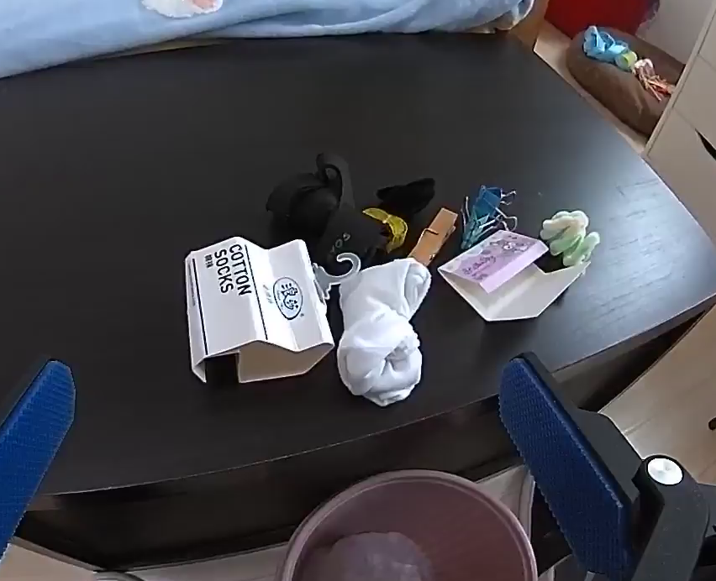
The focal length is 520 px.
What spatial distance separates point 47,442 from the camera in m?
0.091

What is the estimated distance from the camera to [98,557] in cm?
43.0

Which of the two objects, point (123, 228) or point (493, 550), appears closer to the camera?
point (123, 228)

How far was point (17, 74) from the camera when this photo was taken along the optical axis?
0.382 metres

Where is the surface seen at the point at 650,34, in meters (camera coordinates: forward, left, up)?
(1.478, -1.088, 0.855)

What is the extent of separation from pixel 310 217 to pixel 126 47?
287mm

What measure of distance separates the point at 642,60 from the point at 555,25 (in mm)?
399

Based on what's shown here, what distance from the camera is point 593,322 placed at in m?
0.310

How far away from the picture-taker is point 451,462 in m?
0.495

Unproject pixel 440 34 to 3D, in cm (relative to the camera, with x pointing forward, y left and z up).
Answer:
(52.3, -10.0, 28.1)

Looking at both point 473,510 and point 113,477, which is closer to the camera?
point 113,477

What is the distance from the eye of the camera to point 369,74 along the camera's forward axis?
44.7 cm

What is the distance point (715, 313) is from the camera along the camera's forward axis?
875 millimetres

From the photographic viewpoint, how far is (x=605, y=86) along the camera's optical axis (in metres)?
1.220

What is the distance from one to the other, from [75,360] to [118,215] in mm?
107

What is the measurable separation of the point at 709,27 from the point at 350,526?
1134 millimetres

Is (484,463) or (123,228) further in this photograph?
(484,463)

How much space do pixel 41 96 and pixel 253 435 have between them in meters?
0.351

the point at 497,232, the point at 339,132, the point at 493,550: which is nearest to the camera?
the point at 497,232

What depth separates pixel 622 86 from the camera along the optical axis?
1.186m

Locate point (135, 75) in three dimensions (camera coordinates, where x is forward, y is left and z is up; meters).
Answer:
(0.400, 0.196, 0.190)

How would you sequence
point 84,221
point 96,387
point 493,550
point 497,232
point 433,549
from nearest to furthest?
point 96,387
point 84,221
point 497,232
point 493,550
point 433,549

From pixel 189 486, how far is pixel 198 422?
0.033m
